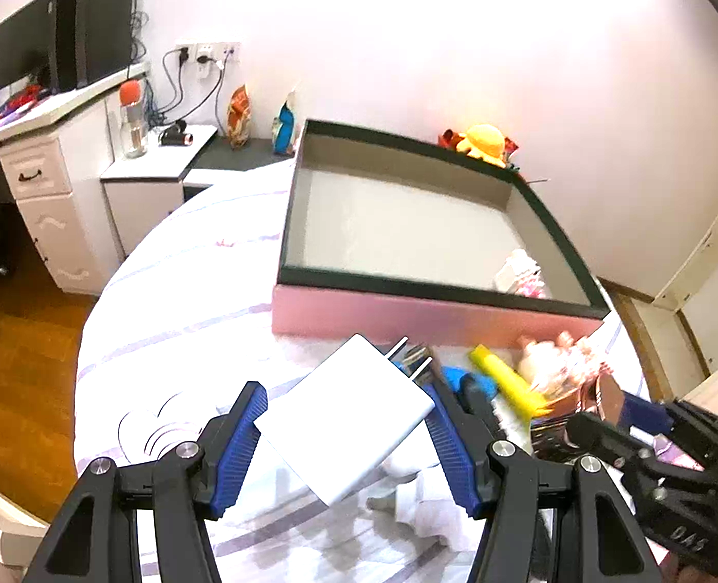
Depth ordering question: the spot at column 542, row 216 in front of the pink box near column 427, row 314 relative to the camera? no
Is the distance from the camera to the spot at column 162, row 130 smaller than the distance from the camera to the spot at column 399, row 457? no
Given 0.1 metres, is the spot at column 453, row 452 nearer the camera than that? yes
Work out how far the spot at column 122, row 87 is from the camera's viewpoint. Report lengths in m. approximately 0.579 metres
